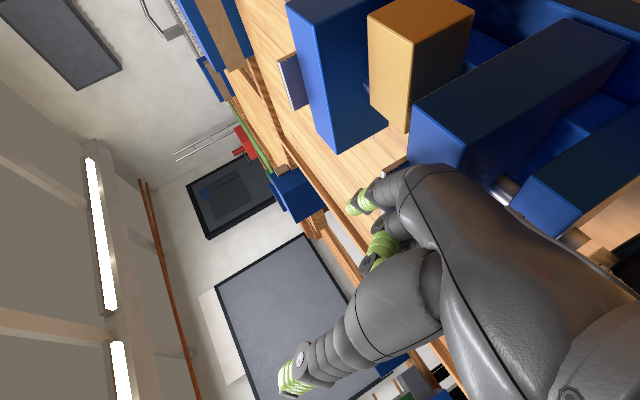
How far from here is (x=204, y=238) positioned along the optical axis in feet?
17.956

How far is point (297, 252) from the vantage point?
16.027 feet

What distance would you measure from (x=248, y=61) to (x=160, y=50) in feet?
14.583

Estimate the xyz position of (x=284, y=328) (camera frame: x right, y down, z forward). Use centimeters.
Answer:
(-51.0, 184.4, 429.8)

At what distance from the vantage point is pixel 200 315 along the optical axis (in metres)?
4.730

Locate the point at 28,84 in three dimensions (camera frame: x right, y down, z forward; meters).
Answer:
(-3.989, -1.581, 4.098)

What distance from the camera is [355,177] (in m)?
0.820

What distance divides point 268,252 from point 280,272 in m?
0.503

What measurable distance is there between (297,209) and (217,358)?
11.833ft

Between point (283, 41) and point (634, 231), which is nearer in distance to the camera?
point (634, 231)

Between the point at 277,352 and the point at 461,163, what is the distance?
4574 mm

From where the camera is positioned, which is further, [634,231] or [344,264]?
[344,264]

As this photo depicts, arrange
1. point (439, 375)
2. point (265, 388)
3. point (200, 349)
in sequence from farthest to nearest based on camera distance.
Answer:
1. point (200, 349)
2. point (265, 388)
3. point (439, 375)

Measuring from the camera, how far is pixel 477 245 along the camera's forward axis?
0.082 metres

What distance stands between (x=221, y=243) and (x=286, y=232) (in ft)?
3.929

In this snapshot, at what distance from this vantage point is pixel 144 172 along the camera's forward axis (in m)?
5.929

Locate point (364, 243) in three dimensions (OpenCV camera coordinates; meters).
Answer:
(0.169, 0.165, 1.138)

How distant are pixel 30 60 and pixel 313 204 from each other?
15.286 ft

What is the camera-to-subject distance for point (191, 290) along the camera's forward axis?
4979 millimetres

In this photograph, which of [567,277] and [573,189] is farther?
[573,189]

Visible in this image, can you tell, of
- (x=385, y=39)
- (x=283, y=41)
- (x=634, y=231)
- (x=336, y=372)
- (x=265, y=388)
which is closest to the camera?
(x=336, y=372)

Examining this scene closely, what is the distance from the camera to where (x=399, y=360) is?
2.293 metres

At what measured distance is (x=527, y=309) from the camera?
2.55 inches
